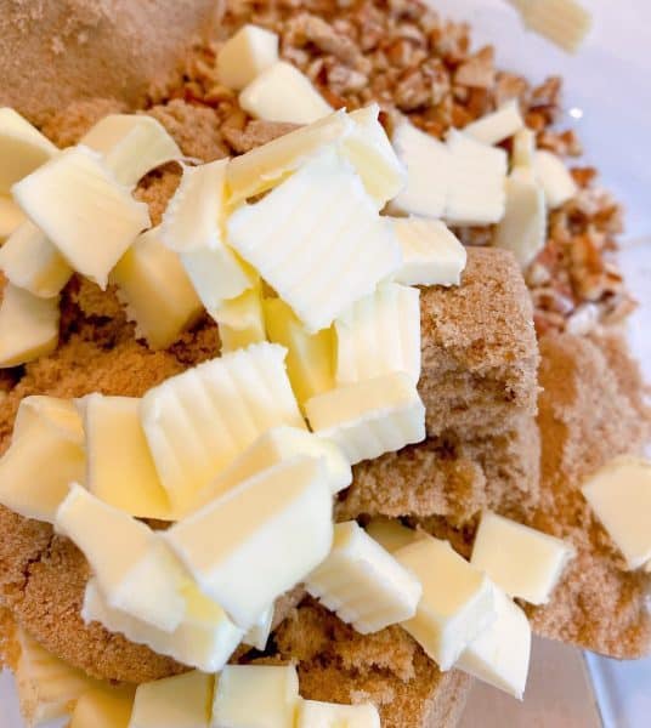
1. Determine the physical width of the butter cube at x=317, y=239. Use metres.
0.017 m wide.
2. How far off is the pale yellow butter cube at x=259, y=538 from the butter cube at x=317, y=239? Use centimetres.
About 4.2 cm, straight-line.
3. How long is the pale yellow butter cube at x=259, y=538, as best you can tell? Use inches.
Approximately 0.8 in.
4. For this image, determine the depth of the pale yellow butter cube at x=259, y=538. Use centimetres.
Somewhere near 14.3 cm.
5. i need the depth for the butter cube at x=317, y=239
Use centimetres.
16.3 cm.
